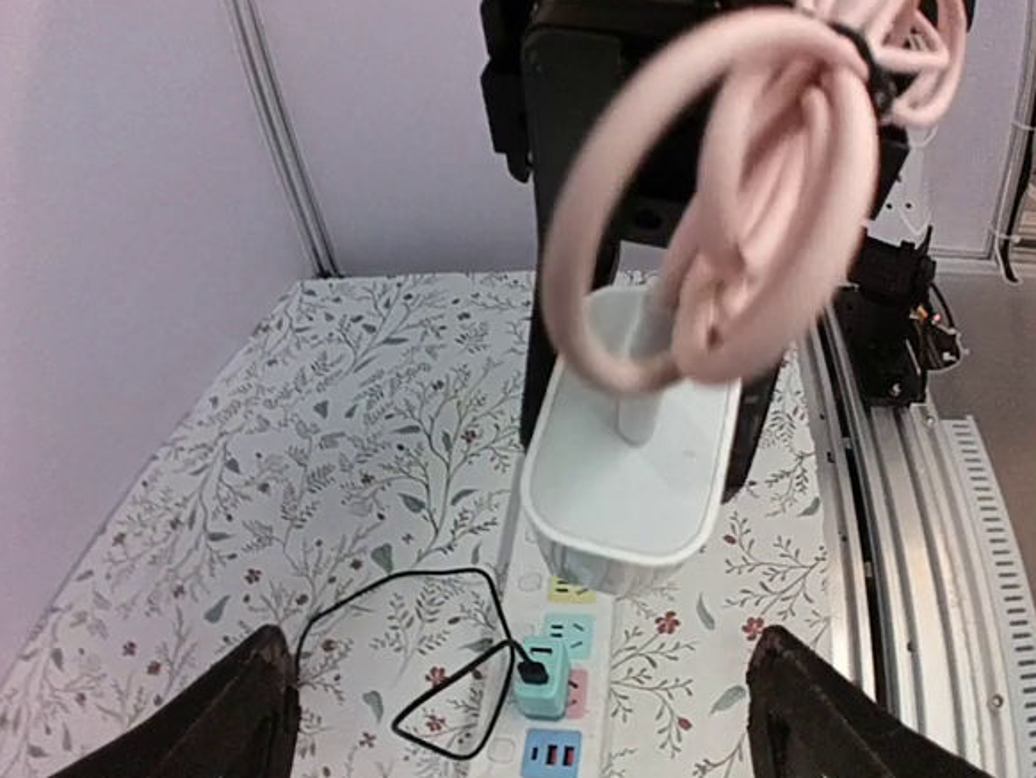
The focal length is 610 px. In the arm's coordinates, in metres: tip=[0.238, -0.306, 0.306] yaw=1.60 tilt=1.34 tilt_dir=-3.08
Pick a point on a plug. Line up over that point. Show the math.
Plug: at (632, 453)
Where the gripper would land: below the image
Offset right in the image ≈ 0.020 m
Offset up in the image ≈ 0.015 m
Image right, in the arm's axes = (cos(yaw), sin(yaw)) = (cos(1.60), sin(1.60)) = (-0.029, 1.000)
Image up, in the arm's axes = (-sin(yaw), cos(yaw)) = (-1.000, -0.029)
Move = offset right * image right + offset up * image up = 0.020 * (-0.029, 1.000) + 0.015 * (-1.000, -0.029) = (-0.016, 0.020) m
Goal = tip + move = (0.238, -0.306) + (-0.016, 0.020) = (0.222, -0.286) m
Length of the move = sqrt((-0.016)^2 + 0.020^2) = 0.026 m
Already lined up (within 0.02 m)? 0.026 >= 0.02, so no
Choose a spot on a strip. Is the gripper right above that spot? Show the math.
Strip: at (570, 720)
Where the gripper would land: below the image
Offset right in the image ≈ -0.013 m
Offset up in the image ≈ 0.077 m
Image right, in the arm's axes = (cos(yaw), sin(yaw)) = (cos(1.60), sin(1.60)) = (-0.029, 1.000)
Image up, in the arm's axes = (-sin(yaw), cos(yaw)) = (-1.000, -0.029)
Move = offset right * image right + offset up * image up = -0.013 * (-0.029, 1.000) + 0.077 * (-1.000, -0.029) = (-0.077, -0.015) m
Goal = tip + move = (0.238, -0.306) + (-0.077, -0.015) = (0.161, -0.321) m
Length of the move = sqrt((-0.077)^2 + (-0.015)^2) = 0.078 m
Lined up (within 0.02 m)? 0.078 >= 0.02, so no
